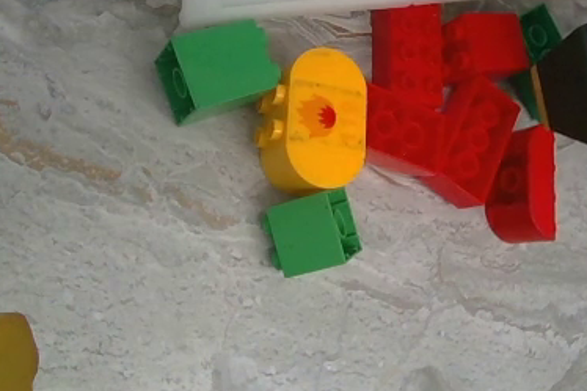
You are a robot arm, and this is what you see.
The small red lego at (521, 201) is the target. Which way does the green brick at (218, 68) have to move in the image to reach it, right or left? Answer: Right.
To get the small red lego at (521, 201) onto the green brick at (218, 68), is the required image direction down or up? Answer: Up.
If the robot picked up the small red lego at (521, 201), which way would it have to carry it in the image to reach the larger red lego at (481, 113), down or up? Answer: Up.
For a robot that picked up the green brick at (218, 68), which way would it carry it to reach the larger red lego at (481, 113), left or right in the frame? Answer: Right.
